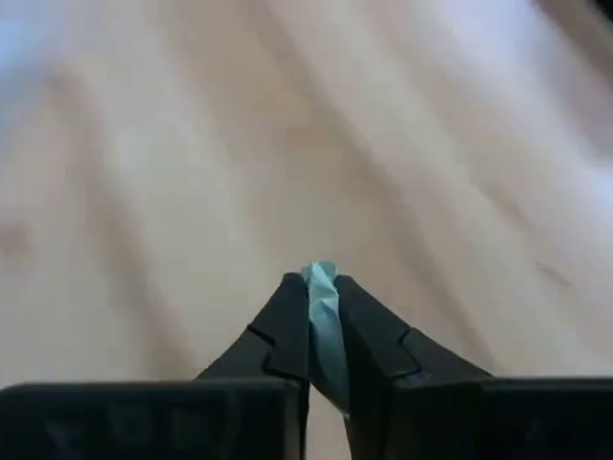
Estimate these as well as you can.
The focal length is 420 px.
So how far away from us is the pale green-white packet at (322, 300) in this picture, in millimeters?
Looks like 92 millimeters.
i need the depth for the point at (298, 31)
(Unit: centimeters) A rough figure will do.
20 centimeters or so.
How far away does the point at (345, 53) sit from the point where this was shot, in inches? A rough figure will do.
Depth: 8 inches.
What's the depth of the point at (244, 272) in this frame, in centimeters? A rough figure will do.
Around 16 centimeters.
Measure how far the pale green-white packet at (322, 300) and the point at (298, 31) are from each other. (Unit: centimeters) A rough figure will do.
About 15 centimeters, straight-line.
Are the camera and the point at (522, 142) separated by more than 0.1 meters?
Yes
